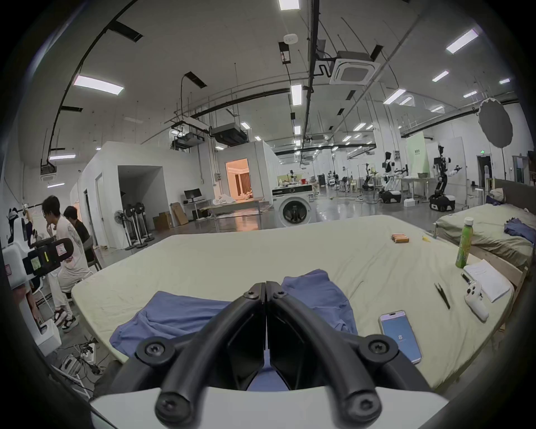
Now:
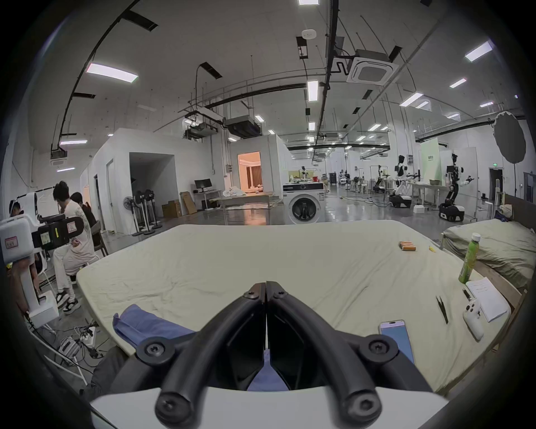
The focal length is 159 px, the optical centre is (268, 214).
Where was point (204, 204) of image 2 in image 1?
[195, 214]
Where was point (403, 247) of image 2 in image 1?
[396, 239]
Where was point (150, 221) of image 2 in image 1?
[142, 234]
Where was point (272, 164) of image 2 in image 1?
[260, 169]
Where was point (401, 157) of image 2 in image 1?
[388, 153]
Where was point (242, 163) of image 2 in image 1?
[230, 171]
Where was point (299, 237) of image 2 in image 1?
[291, 238]
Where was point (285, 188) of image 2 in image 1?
[274, 192]
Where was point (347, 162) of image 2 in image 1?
[334, 163]
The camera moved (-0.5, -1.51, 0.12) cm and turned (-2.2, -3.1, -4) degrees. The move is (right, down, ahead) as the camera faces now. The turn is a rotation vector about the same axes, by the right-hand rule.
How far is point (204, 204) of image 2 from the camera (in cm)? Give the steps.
Match in image 1: (195, 214)
Lens distortion: small
Without the rotation = (195, 214) rotated by (2.2, 3.1, 4) degrees = (205, 203)
Disparity in x = 205 - 204 = 1 px, too small to triangulate
Depth ≈ 625.9 cm
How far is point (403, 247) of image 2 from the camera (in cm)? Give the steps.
Match in image 1: (396, 239)
Lens distortion: too large to triangulate
Depth ≈ 57.2 cm
